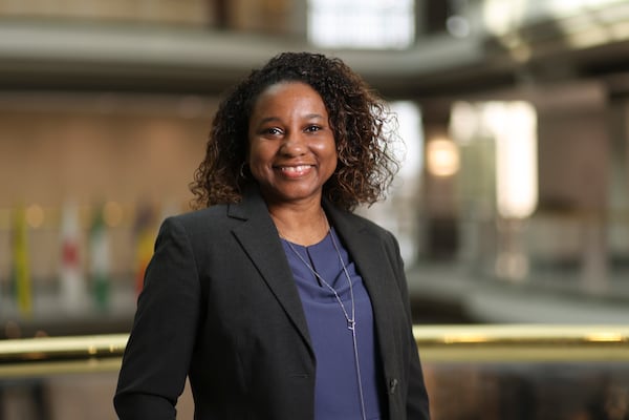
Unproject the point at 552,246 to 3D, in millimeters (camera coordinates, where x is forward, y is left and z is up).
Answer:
(12305, -2932, -445)

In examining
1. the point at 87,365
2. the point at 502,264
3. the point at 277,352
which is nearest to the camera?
the point at 277,352

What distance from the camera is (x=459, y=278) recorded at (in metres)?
15.9

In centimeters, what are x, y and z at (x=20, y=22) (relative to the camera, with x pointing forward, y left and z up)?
(1595, 468, 298)

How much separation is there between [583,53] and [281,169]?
12.5 m

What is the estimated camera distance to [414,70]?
18703mm

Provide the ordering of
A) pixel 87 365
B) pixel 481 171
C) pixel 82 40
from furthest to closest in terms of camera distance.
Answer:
pixel 481 171 > pixel 82 40 > pixel 87 365

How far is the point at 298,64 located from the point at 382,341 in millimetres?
615

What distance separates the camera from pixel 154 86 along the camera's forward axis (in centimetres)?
1786

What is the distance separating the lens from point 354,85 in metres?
2.24

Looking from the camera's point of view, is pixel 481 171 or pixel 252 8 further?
pixel 481 171

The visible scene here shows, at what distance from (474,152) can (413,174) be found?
104 inches

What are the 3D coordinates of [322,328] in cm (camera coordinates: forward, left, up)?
(203, -2, -24)

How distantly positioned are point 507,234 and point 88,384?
10.7 m

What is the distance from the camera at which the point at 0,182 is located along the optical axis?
1906 cm

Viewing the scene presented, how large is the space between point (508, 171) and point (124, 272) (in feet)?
38.3

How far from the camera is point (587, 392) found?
11.0 ft

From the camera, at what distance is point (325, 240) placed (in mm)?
2189

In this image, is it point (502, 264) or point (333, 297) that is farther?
point (502, 264)

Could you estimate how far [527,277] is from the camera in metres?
12.9

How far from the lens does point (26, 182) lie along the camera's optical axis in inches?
757

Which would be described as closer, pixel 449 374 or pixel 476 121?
pixel 449 374

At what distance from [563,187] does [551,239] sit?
24.7 ft
